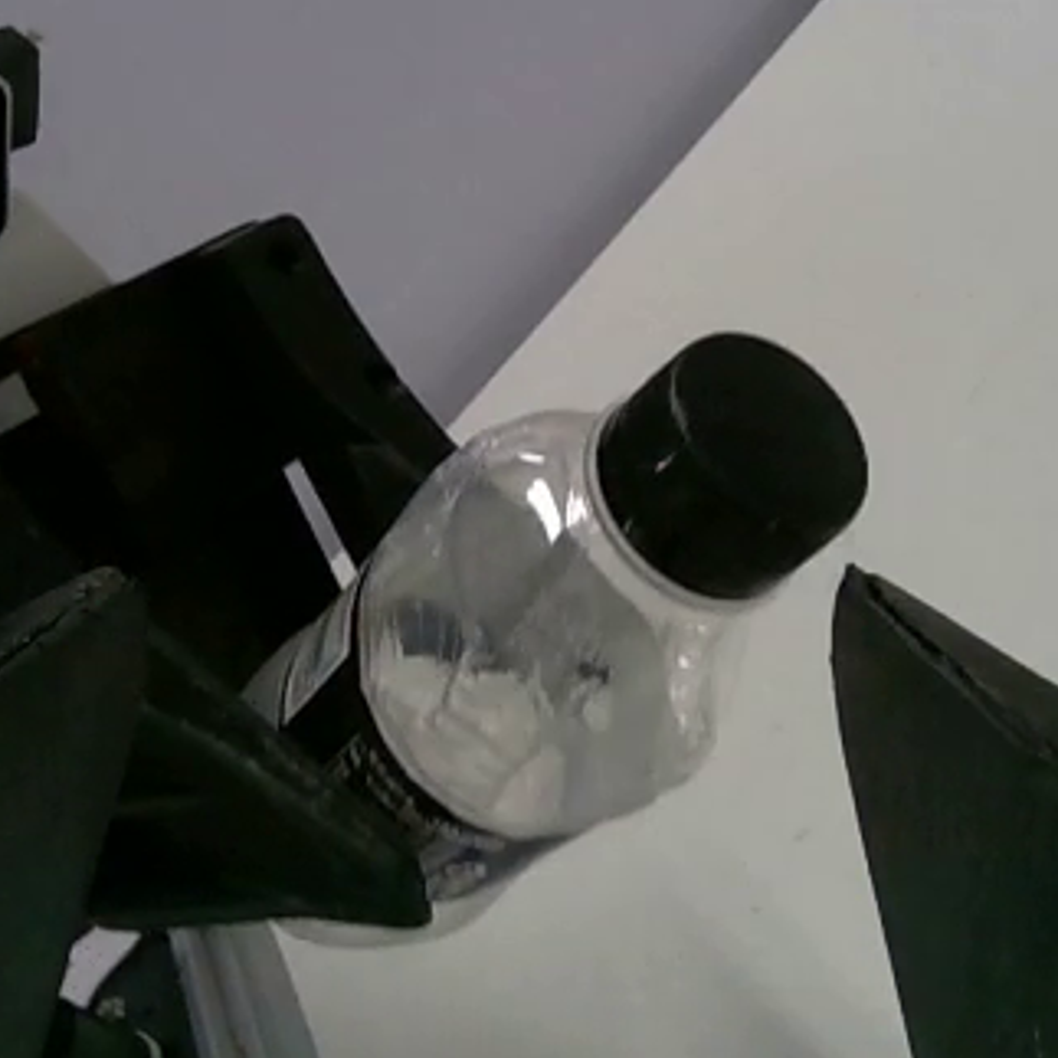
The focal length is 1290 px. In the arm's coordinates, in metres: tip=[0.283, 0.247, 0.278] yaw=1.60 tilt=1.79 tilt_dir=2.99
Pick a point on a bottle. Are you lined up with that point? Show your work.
Bottle: at (542, 623)
Spot straight below the gripper: below the image
Error right in the image ≈ -0.006 m
Error up in the image ≈ 0.016 m
Image right, in the arm's axes = (cos(yaw), sin(yaw)) = (cos(1.60), sin(1.60)) = (-0.029, 1.000)
Image up, in the arm's axes = (-sin(yaw), cos(yaw)) = (-1.000, -0.029)
Move = error right * image right + error up * image up = -0.006 * (-0.029, 1.000) + 0.016 * (-1.000, -0.029) = (-0.016, -0.006) m
Target = tip + move = (0.283, 0.247) + (-0.016, -0.006) = (0.267, 0.241) m
Distance to move = sqrt((-0.016)^2 + (-0.006)^2) = 0.017 m
Lined up (within 0.02 m)? 0.017 < 0.02, so yes
